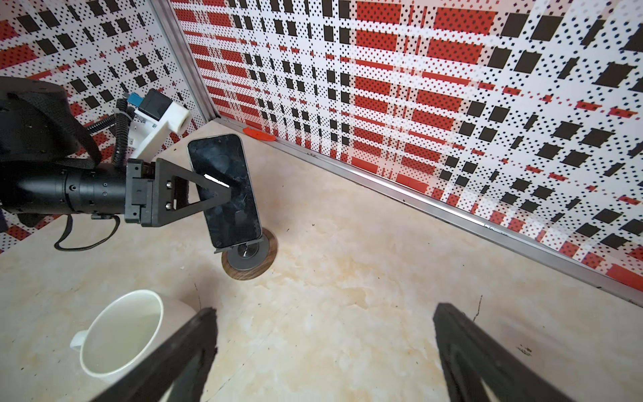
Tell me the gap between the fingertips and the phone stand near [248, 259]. roughly 31.2 centimeters
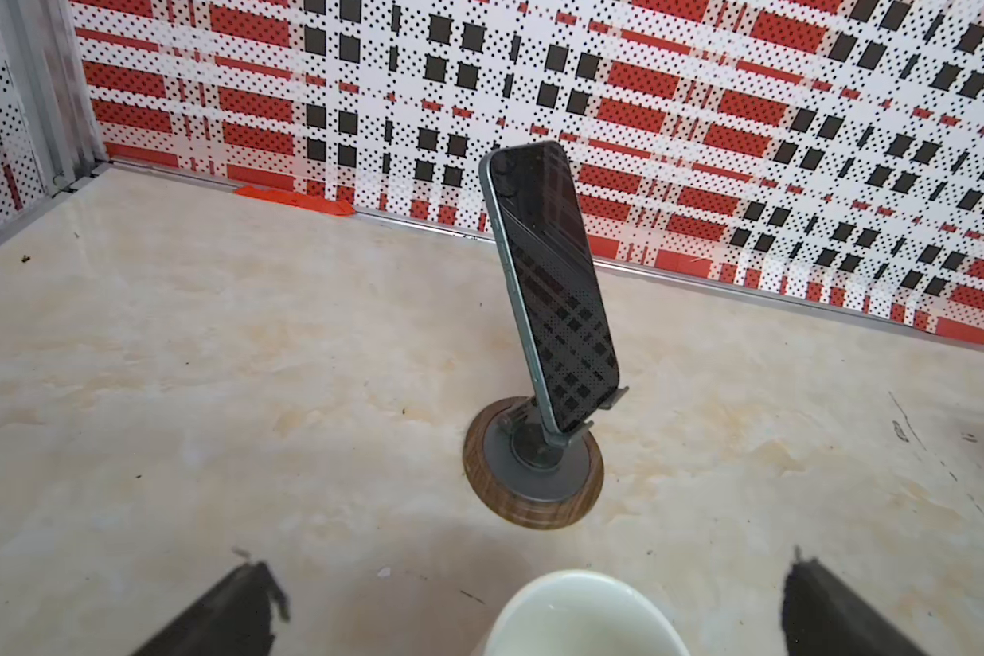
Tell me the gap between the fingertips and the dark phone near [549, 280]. roughly 20.4 centimeters
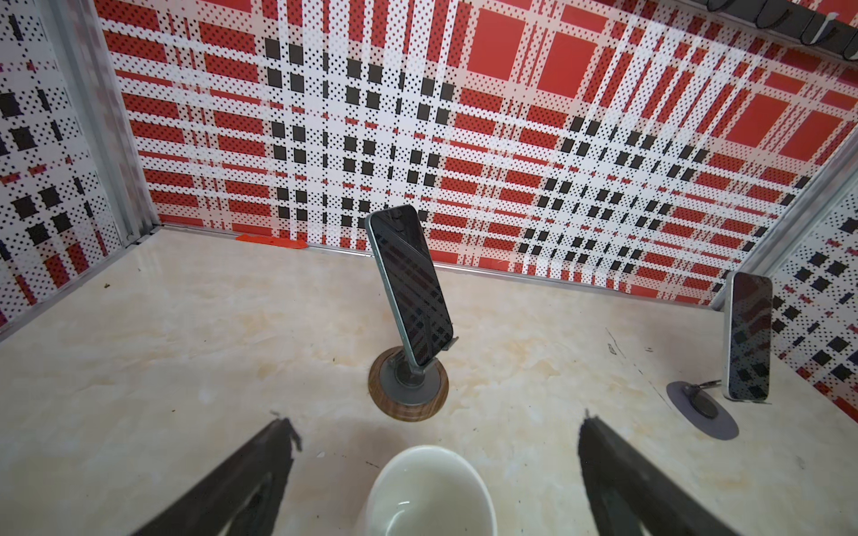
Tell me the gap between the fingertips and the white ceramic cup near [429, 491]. roughly 16.6 centimeters
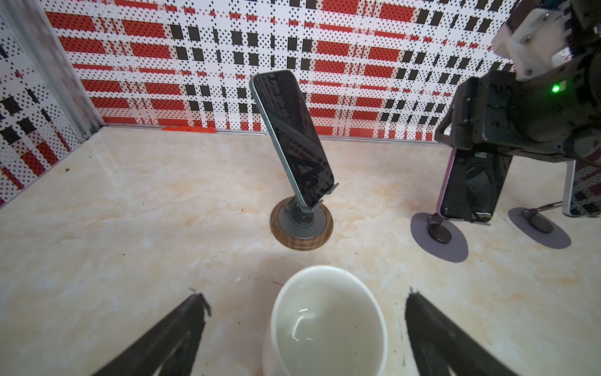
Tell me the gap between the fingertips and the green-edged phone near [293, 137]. roughly 17.8 centimeters
